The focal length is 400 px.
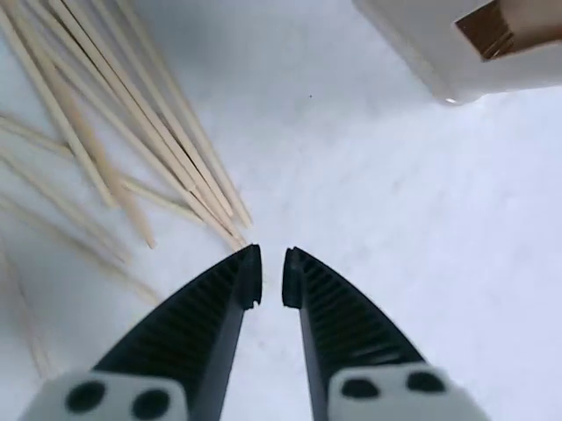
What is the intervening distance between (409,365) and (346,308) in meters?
0.023

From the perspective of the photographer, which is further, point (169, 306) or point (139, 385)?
point (169, 306)

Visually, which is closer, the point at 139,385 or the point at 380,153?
the point at 139,385

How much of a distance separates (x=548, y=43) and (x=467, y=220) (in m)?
0.124

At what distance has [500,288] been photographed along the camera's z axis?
251 millimetres

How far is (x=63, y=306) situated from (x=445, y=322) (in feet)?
0.770

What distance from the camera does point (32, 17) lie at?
0.210 meters

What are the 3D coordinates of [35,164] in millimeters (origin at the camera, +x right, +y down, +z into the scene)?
(-133, -22, 222)

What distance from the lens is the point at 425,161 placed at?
234 millimetres

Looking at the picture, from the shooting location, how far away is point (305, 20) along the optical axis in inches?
8.51

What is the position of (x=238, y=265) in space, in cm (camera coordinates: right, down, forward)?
(-1.2, 1.9, 12.4)

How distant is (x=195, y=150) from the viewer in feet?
0.735

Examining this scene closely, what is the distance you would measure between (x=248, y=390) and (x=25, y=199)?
17.6 centimetres

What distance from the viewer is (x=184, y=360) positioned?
8.5 cm

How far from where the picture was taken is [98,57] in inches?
8.42

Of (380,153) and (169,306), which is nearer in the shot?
(169,306)

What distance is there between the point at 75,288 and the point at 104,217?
0.157 ft

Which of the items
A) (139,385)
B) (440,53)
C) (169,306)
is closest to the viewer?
(139,385)

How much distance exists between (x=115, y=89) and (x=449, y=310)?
23.8 centimetres

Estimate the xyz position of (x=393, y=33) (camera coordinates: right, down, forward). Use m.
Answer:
(0.064, -0.093, 0.218)

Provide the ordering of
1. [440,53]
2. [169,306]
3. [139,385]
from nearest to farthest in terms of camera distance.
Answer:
[139,385]
[169,306]
[440,53]

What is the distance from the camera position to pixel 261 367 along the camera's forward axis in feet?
0.830

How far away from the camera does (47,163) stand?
222 millimetres
